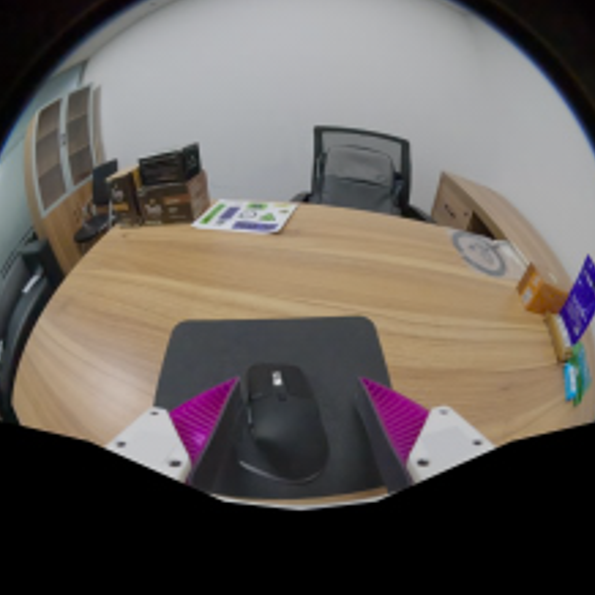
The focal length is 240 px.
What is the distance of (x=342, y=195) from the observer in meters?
0.80

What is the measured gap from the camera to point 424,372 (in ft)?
0.80

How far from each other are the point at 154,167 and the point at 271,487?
569mm

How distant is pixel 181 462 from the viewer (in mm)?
63

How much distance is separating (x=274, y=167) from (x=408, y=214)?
1.00 m

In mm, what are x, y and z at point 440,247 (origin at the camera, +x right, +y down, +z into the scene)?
(302, -106, 431)

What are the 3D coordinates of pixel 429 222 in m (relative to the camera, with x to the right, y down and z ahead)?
(0.519, -0.293, 0.801)

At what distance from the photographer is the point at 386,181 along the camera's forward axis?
0.79 metres

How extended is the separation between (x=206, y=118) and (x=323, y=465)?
186.9cm

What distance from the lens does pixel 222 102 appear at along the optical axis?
3.698 feet

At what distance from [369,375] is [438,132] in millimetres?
1633

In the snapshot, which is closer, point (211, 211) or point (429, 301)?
point (429, 301)

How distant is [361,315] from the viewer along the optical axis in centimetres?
30.6

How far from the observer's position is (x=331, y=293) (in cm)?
33.3

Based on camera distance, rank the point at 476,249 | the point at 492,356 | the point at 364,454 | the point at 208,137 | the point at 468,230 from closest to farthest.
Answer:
the point at 364,454
the point at 492,356
the point at 476,249
the point at 468,230
the point at 208,137

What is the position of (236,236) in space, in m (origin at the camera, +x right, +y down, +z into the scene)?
(-0.117, -0.117, 0.436)

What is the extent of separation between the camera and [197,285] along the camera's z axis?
1.121 ft

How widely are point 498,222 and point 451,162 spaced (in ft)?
3.07

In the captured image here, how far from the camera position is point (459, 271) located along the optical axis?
37.7 cm

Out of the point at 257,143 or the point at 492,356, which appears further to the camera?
the point at 257,143

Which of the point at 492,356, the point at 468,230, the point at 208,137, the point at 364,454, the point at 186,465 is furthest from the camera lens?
the point at 208,137

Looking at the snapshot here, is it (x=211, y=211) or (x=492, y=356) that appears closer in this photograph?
(x=492, y=356)

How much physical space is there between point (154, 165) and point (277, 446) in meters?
0.53
